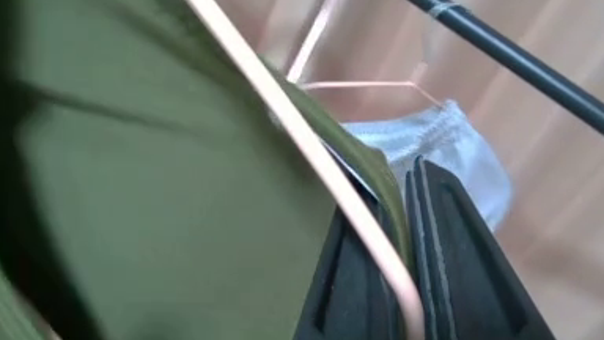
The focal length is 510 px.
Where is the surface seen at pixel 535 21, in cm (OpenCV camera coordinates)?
(27.1, -17.2, 57.1)

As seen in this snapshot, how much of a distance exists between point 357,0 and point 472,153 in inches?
10.68

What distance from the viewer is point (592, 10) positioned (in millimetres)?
533

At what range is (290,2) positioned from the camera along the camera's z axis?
718 mm

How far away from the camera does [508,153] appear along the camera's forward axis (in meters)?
0.651

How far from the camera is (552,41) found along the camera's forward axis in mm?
571

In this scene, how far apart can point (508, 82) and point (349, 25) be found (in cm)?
22.2

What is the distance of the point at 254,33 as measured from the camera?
0.773 m

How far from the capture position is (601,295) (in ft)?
2.139

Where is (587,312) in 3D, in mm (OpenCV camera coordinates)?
(407, 202, 672)

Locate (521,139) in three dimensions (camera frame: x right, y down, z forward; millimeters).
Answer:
(283, -40, 631)

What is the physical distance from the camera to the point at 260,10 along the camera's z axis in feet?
2.446

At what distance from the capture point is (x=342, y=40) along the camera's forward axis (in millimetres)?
712

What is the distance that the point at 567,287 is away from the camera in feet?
2.216
